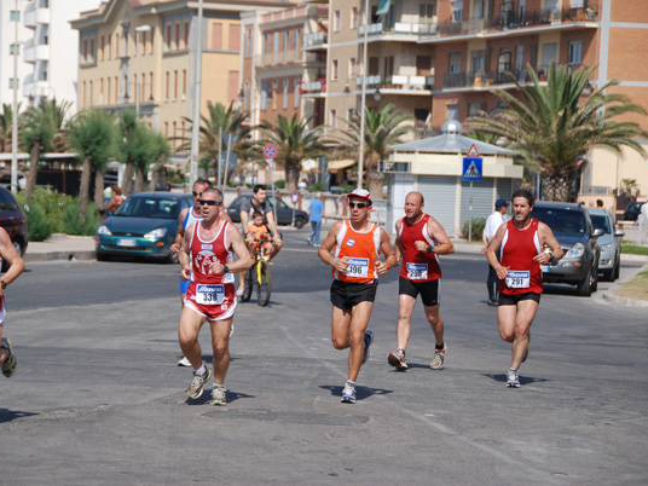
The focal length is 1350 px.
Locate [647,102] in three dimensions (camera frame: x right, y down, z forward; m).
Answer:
(16.13, -7.02, 67.51)

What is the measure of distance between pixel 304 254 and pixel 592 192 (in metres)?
34.2

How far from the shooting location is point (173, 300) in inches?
822

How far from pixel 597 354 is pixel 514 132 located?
1464 inches

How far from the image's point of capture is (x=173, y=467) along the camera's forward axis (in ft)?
26.4

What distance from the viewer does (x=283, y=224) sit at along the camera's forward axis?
64.4m

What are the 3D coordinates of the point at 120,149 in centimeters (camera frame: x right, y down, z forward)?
(-783, -360, 5188)

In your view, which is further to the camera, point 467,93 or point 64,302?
point 467,93

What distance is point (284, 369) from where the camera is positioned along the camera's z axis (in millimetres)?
13068

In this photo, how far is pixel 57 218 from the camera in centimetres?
3828

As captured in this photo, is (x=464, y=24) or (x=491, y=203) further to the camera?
(x=464, y=24)

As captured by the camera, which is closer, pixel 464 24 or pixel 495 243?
pixel 495 243

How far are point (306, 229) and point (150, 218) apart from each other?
31052mm

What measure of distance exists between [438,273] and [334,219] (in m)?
55.1

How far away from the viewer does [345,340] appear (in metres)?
11.4

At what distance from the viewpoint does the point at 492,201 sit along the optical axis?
49.6m

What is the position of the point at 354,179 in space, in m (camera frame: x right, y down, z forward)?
(1.81, -3.72, 79.27)

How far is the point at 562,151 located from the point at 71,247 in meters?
24.3

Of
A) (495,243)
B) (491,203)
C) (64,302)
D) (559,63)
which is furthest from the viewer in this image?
(559,63)

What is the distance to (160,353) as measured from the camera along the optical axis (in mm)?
14127

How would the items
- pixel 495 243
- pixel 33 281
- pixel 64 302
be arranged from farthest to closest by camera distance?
1. pixel 33 281
2. pixel 64 302
3. pixel 495 243

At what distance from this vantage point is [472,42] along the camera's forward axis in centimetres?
7901

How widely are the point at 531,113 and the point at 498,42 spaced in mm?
24951
